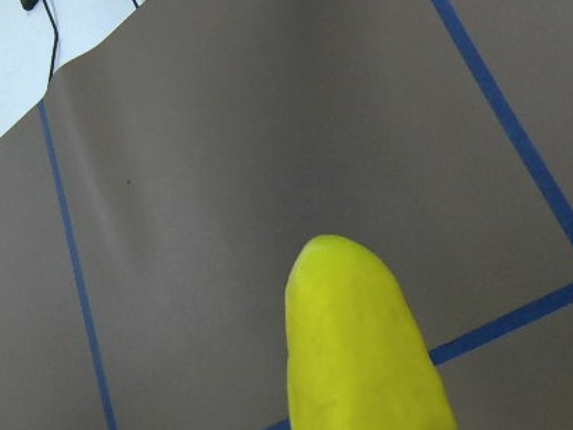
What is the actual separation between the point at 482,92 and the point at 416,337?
25.1 cm

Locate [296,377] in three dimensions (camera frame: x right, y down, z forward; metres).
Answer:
(0.003, 0.046, 0.181)

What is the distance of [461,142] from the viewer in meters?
0.395

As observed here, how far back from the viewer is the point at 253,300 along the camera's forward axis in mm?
478

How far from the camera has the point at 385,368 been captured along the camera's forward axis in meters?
0.166

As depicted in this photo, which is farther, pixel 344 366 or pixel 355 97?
pixel 355 97

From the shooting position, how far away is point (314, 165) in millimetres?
460

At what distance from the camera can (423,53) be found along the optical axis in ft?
1.375

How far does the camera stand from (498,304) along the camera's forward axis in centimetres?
36.7

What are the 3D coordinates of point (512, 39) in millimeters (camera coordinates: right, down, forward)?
(139, -108, 383)

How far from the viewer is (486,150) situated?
1.262ft

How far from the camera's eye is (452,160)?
1.302ft

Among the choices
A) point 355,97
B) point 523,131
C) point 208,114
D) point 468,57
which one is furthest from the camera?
point 208,114

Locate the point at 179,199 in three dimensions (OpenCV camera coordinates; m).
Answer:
(-0.088, -0.013, 0.538)

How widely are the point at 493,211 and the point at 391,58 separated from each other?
0.130 metres

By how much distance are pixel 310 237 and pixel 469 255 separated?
0.390 feet

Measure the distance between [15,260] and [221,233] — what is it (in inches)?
10.76

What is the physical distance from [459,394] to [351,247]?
21.9 centimetres

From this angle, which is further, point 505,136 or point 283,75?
point 283,75

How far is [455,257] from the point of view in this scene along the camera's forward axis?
0.387 metres

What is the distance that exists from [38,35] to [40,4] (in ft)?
0.150

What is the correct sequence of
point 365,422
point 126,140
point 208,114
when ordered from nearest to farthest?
point 365,422 → point 208,114 → point 126,140

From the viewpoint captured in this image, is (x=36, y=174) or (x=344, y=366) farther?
(x=36, y=174)
